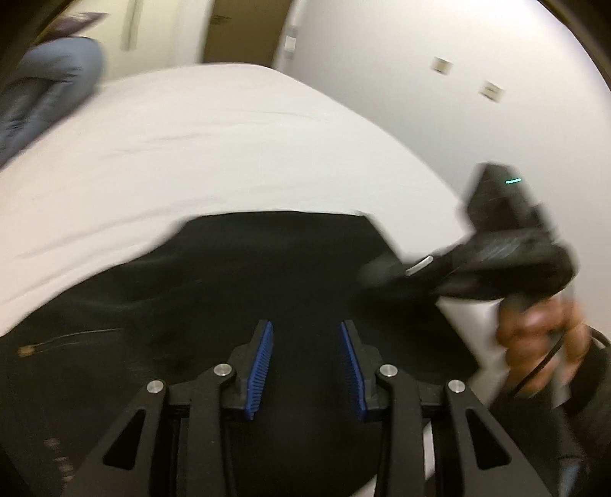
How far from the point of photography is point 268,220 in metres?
0.23

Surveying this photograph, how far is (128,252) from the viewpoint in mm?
187

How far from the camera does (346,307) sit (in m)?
0.18

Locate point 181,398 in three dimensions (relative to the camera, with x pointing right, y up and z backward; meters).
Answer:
(-0.046, -0.051, -0.067)

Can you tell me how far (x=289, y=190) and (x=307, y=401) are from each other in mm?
253

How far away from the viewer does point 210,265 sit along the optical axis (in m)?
0.18

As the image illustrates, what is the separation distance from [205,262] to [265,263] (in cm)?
5.0

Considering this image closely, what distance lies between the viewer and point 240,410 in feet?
0.22

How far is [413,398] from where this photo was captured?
0.06 metres

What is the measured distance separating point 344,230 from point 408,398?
198 millimetres

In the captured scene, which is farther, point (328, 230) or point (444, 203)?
point (444, 203)

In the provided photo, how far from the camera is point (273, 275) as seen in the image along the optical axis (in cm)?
18.7

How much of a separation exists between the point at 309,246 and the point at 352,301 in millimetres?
64

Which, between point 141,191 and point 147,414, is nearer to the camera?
point 147,414

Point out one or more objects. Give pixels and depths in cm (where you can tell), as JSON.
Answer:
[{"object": "blue garment", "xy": [50, 88]}, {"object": "white wall", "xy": [438, 95]}, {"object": "white bed", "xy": [214, 145]}, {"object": "black pants", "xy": [244, 275], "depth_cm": 18.0}]

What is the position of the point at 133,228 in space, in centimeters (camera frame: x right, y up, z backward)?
(-19.6, 3.6, -21.0)

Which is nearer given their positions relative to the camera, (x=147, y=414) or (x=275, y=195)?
(x=147, y=414)

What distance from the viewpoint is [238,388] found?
0.245 feet
